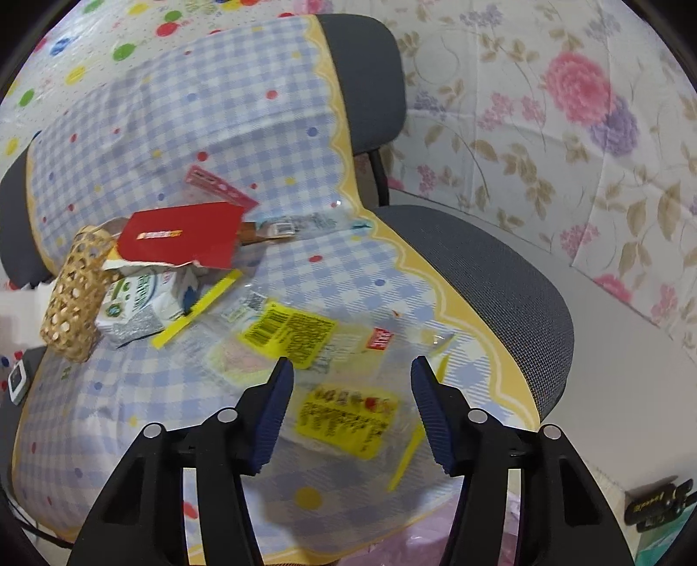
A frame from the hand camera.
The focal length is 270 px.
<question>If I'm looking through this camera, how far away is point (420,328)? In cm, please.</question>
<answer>19.2 cm</answer>
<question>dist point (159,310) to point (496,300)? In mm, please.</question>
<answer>284 mm</answer>
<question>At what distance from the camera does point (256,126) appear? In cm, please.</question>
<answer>29.9 cm</answer>
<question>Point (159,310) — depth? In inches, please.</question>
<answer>7.4 in</answer>
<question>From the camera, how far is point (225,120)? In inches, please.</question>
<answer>11.0 in</answer>
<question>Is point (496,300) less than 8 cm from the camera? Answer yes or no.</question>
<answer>No</answer>
